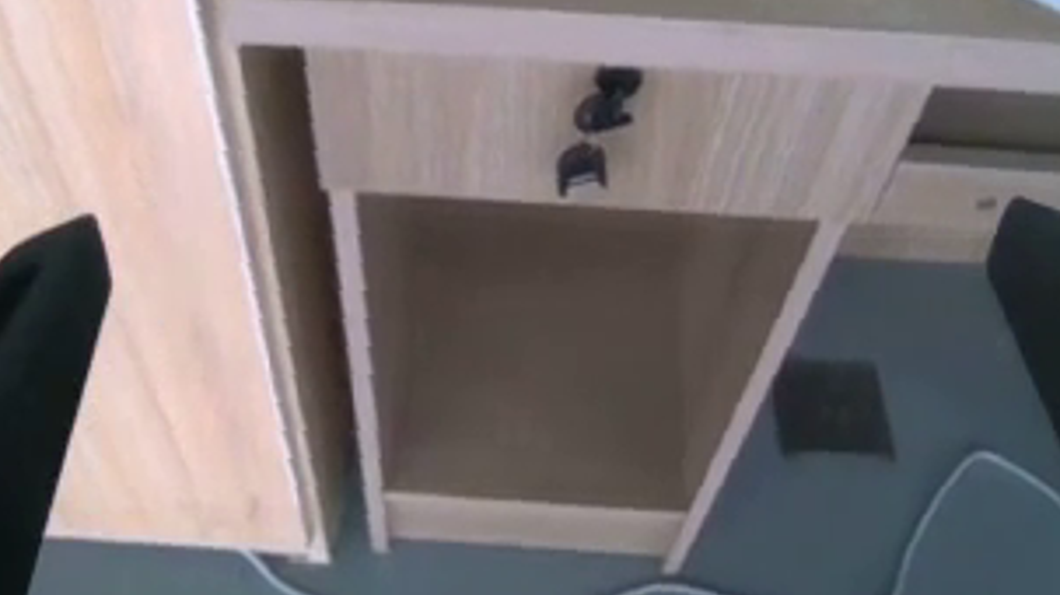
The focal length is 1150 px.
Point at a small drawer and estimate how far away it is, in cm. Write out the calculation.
Location: (767, 148)
Endpoints: (316, 118), (892, 154)
Size in the image = sqrt((892 - 316)^2 + (154 - 118)^2) = 577 px
Real size: about 28.4 cm
Distance = focal length * real size / size in the image = 1150 * 28.4 / 577 = 56.6 cm
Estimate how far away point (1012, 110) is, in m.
0.56
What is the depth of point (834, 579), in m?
1.07
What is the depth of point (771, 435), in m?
1.14
